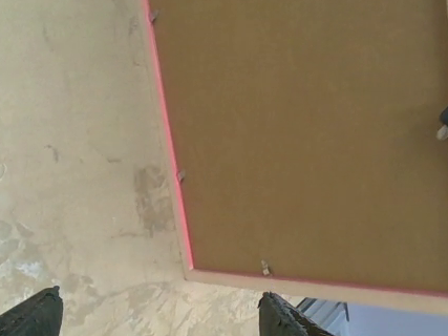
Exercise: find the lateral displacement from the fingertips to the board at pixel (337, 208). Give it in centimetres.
right by 13.4
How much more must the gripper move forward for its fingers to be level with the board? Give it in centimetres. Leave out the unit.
17.7
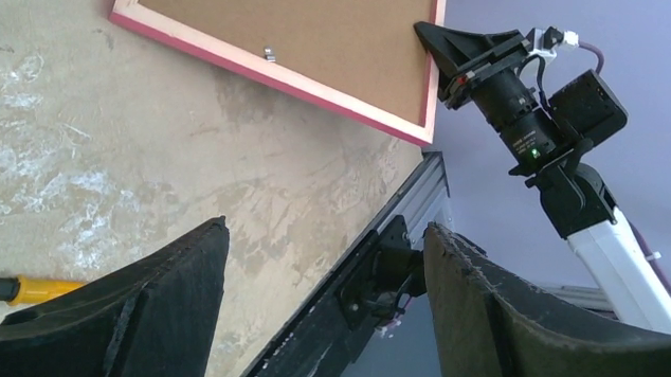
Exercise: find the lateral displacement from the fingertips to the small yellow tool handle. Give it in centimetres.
left by 19.1
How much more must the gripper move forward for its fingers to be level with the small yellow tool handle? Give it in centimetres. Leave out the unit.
4.9
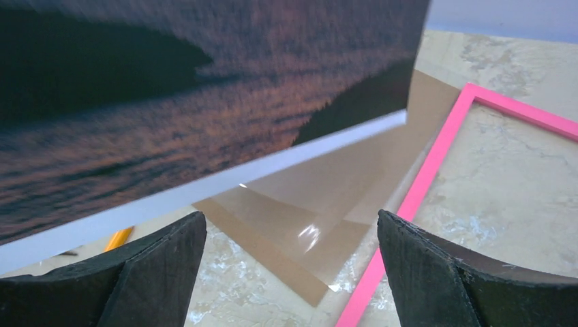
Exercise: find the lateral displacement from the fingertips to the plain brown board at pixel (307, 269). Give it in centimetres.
right by 1.9
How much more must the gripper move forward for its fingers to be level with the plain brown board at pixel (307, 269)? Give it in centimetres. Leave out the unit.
8.8
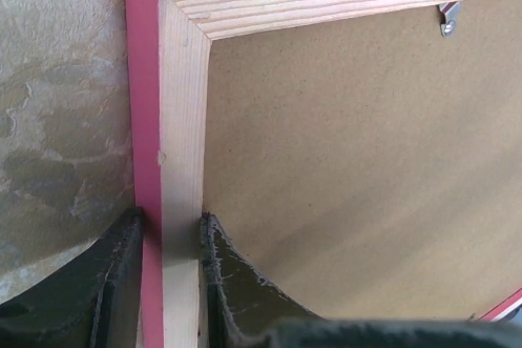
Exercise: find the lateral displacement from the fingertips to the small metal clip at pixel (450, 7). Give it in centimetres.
right by 10.1
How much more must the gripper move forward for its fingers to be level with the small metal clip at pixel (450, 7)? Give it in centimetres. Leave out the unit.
6.6
